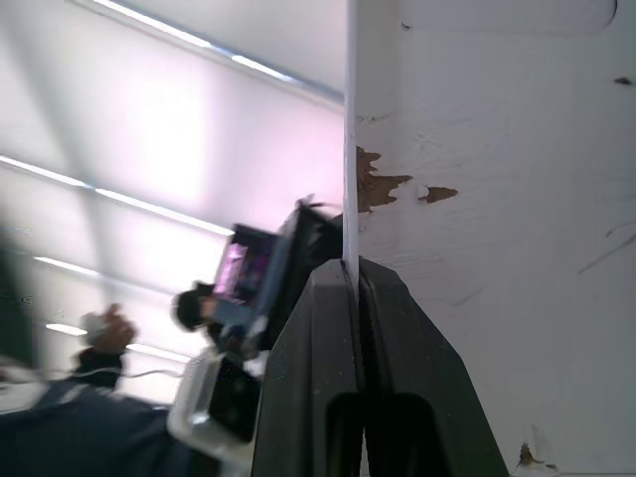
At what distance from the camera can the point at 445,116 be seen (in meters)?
0.132

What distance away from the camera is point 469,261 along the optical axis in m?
0.120

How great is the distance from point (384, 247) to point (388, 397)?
6.2cm

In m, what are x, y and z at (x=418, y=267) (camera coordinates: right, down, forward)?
(0.032, 0.009, 0.118)

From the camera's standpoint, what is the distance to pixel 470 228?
4.86 inches

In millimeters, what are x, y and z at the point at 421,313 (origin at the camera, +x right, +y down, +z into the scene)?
(20, 14, 73)

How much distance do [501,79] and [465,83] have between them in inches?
0.55

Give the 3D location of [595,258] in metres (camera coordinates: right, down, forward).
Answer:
(0.090, 0.007, 0.123)

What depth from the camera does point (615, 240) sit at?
12.6cm

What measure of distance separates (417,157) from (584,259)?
0.203 ft

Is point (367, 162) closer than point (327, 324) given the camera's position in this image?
No

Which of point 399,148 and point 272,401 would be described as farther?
point 399,148

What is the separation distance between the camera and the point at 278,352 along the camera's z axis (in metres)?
0.068

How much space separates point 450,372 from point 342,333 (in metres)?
0.019

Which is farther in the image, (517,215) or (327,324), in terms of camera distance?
(517,215)

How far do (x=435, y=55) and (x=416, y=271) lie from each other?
0.080 metres

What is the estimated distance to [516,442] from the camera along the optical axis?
107 millimetres

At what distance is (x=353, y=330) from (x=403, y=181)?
0.069 meters

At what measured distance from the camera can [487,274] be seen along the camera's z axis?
11.9 centimetres

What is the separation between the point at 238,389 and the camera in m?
0.206

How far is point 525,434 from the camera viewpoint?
107mm
